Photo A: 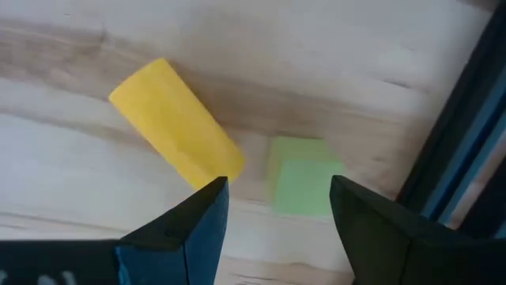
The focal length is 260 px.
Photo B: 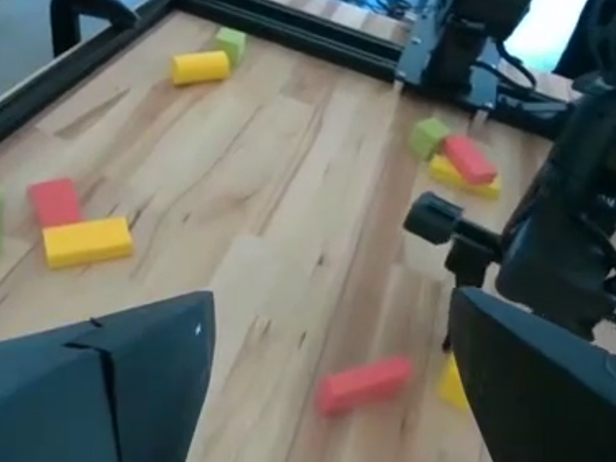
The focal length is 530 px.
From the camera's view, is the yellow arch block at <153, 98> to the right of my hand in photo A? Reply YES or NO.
NO
